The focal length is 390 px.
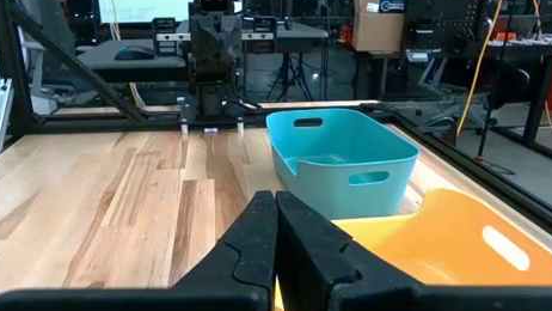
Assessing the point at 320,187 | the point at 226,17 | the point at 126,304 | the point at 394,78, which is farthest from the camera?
the point at 394,78

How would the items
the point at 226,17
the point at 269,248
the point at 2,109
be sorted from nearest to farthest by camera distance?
the point at 269,248, the point at 226,17, the point at 2,109

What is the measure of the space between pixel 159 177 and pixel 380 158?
31.0 cm

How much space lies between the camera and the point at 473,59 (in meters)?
2.506

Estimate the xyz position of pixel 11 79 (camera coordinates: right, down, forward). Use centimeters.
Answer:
(-48.0, -13.7, 64.9)

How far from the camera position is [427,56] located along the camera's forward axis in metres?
2.361

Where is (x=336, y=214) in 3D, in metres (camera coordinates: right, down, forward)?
(0.066, 0.066, 0.440)

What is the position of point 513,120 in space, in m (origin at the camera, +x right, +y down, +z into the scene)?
(2.122, -0.321, 3.635)

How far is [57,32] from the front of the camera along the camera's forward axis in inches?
101.61

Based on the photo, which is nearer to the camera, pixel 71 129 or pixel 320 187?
pixel 320 187

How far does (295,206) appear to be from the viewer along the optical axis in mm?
94

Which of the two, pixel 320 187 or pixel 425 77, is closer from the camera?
pixel 320 187

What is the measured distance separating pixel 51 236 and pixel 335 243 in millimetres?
424

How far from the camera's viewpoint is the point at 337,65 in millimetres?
3563

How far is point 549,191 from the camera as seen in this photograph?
7.905 feet

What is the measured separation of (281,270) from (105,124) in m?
0.715

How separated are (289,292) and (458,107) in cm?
380.5

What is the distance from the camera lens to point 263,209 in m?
0.090

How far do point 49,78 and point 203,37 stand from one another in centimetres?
244.5

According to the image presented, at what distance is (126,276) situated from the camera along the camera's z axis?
1.161ft

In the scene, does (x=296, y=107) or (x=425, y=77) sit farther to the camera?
(x=425, y=77)

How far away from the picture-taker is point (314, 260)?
0.222 feet

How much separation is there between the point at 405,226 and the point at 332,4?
11.390 ft
